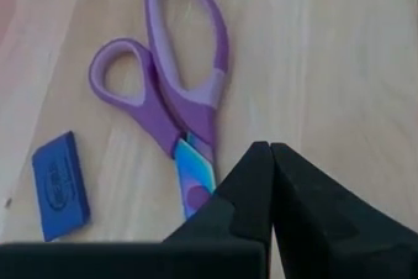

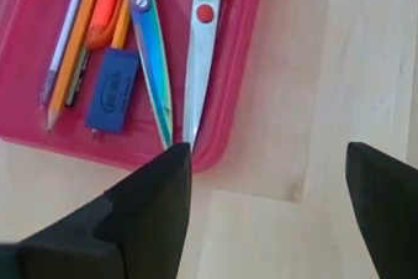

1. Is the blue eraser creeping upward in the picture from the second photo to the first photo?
No
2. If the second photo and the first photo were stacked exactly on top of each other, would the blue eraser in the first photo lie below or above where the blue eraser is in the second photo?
Below
